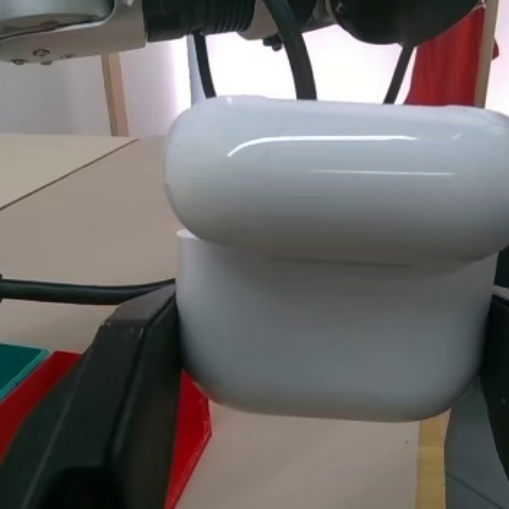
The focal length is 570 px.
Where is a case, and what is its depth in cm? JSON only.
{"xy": [347, 252], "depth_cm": 7.6}
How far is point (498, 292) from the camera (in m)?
0.09
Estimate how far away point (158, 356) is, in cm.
8.1
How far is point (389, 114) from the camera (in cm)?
7.2
